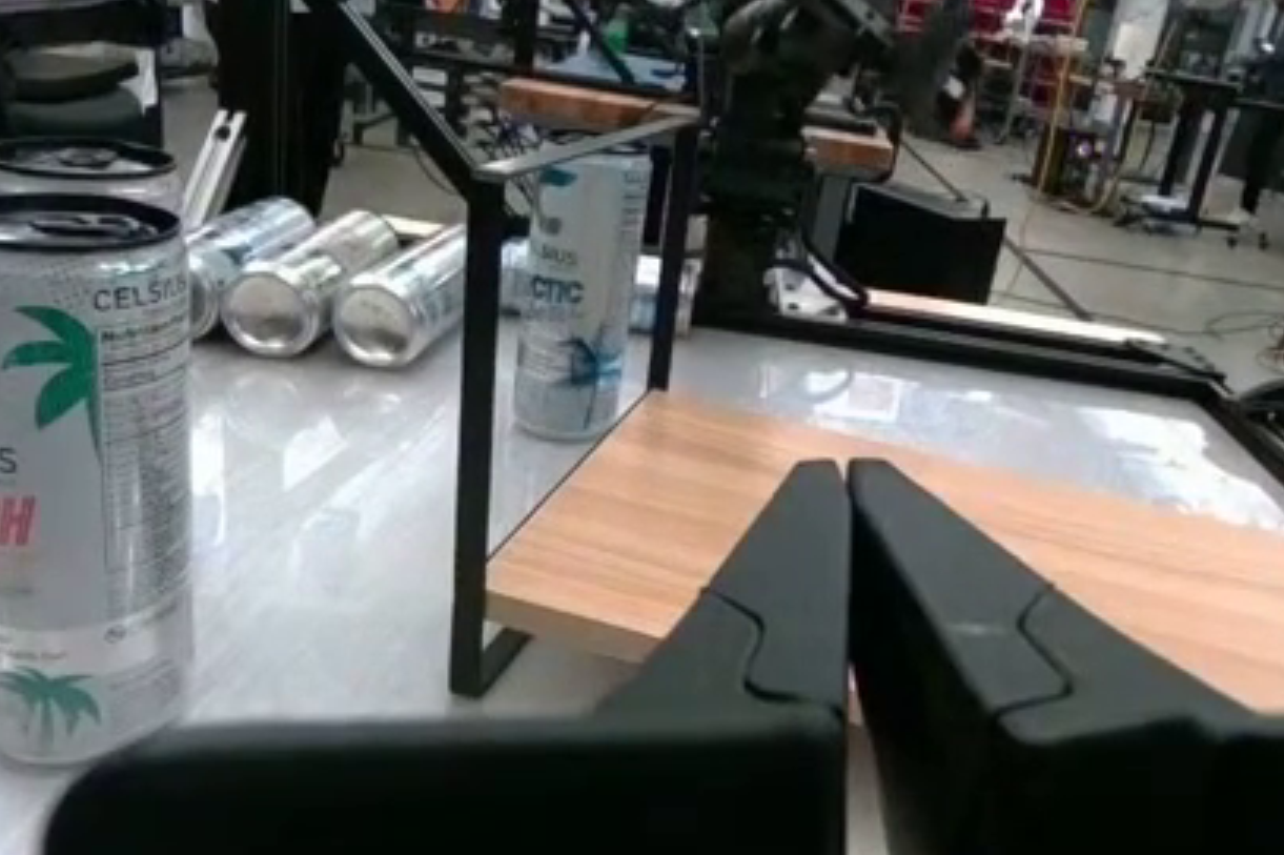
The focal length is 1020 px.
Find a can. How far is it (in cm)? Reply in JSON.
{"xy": [58, 263], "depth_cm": 24.7}
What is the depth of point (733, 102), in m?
0.690
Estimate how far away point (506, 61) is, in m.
2.225
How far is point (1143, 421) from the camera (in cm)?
71.3
